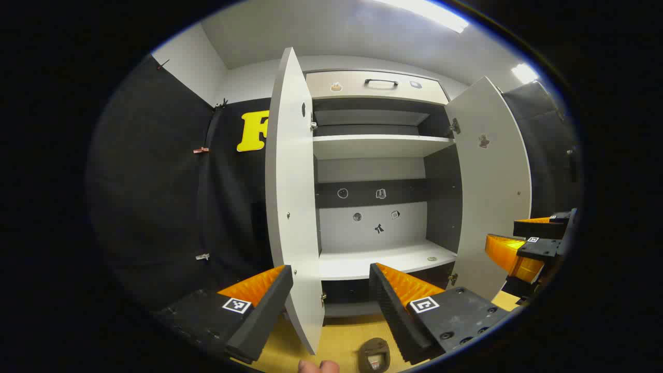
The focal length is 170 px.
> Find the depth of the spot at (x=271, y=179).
19.1 centimetres
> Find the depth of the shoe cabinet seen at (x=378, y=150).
61.1 centimetres
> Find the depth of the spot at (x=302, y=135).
33.9 centimetres
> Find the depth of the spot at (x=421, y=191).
72.9 centimetres
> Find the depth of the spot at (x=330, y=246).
73.0 centimetres
